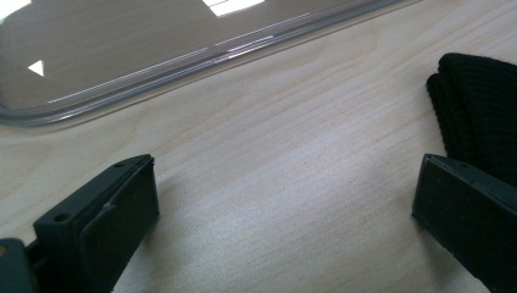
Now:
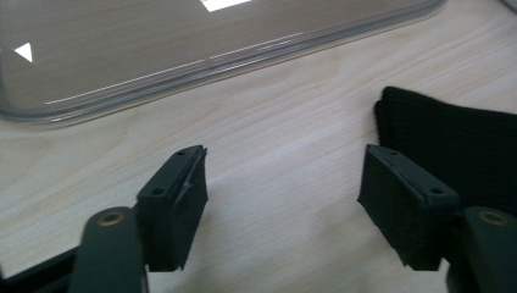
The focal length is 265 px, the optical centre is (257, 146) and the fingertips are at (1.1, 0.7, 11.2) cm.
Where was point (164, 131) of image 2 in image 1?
[178, 126]
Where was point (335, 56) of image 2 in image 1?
[372, 29]
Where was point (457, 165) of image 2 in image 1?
out of view
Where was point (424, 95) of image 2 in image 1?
[498, 60]
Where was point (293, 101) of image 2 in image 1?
[328, 83]
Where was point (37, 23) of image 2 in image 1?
[38, 20]
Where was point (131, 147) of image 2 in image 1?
[141, 146]
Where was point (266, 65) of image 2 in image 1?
[290, 45]
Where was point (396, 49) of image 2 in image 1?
[444, 16]
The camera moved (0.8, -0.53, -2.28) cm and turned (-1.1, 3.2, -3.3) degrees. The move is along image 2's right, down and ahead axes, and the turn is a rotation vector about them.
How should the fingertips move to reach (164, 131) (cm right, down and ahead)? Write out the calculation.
Match in image 1: (178, 126)
Lens distortion: small
Without the rotation = (178, 126) rotated by (1.1, -3.2, 3.3) degrees = (163, 115)
Parallax in y = 115 - 131 = -16 px
Pixels from centre = 115 - 146 = -31 px
Depth = (focal length * move down - pixels from centre * move ahead) / parallax = (265 * (-0.53) - (-31) * (-2.28)) / (-16) = (-140.45 - 70.68) / (-16) = -211.13 / (-16) = 13.2 cm
Right of the camera = (x - centre x) * depth / focal length = (164 - 257) * 13.2 / 265 = -4.6 cm
Down from the camera = (y - centre y) * depth / focal length = (131 - 146) * 13.2 / 265 = -0.7 cm
Offset = (right, down, depth) - fingertips = (-4.6, -0.7, 13.2) - (1.1, 0.7, 11.2) = (-5.7, -1.4, 2.0) cm
Would the fingertips close on that exact spot? no
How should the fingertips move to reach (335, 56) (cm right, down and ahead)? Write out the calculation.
Match in image 1: (372, 29)
Lens distortion: small
Without the rotation = (372, 29) rotated by (1.1, -3.2, 3.3) degrees = (362, 32)
Parallax in x = 362 - 335 = 27 px
Pixels from centre = 362 - 257 = 105 px
Depth = (focal length * move right - pixels from centre * move ahead) / parallax = (265 * 0.8 - 105 * (-2.28)) / 27 = (212 - (-239.4)) / 27 = 451.4 / 27 = 16.7 cm
Right of the camera = (x - centre x) * depth / focal length = (335 - 257) * 16.7 / 265 = 4.9 cm
Down from the camera = (y - centre y) * depth / focal length = (56 - 146) * 16.7 / 265 = -5.7 cm
Offset = (right, down, depth) - fingertips = (4.9, -5.7, 16.7) - (1.1, 0.7, 11.2) = (3.8, -6.4, 5.5) cm
Would the fingertips close on that exact spot? no
